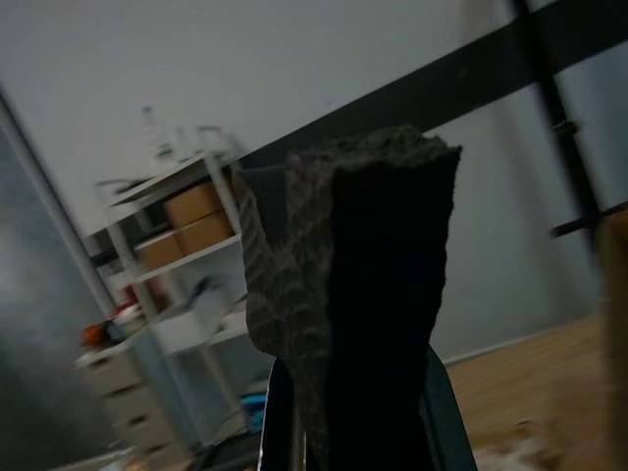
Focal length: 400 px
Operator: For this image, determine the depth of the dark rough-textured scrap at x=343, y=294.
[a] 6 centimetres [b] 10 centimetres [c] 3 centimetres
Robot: [a]
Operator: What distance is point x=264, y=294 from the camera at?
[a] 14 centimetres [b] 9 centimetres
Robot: [b]
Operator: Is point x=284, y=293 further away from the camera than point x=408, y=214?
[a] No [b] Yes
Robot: [b]
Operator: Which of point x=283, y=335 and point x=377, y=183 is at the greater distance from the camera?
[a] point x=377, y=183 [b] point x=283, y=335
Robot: [b]
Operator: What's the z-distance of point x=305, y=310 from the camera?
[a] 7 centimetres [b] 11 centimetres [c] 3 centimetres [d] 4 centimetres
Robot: [a]
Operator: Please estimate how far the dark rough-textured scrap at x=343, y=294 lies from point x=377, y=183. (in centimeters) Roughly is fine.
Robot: 2 centimetres
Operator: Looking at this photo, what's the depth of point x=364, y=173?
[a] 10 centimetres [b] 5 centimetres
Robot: [b]
